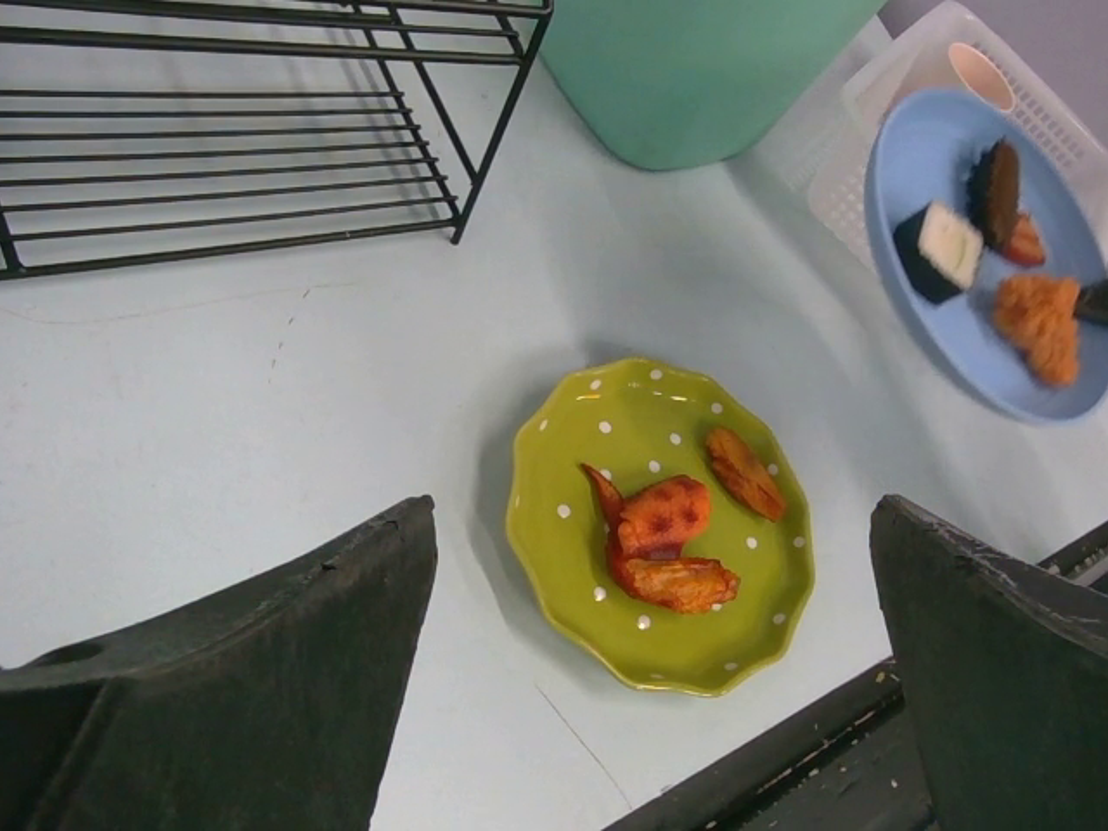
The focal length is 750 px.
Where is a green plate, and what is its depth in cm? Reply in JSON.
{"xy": [625, 416], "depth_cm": 45.0}
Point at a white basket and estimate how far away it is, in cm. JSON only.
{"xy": [1044, 116], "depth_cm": 75.8}
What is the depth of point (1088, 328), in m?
0.443
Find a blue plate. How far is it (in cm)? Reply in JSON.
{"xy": [942, 128], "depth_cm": 42.4}
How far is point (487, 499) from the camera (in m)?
0.395
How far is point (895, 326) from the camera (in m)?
0.636
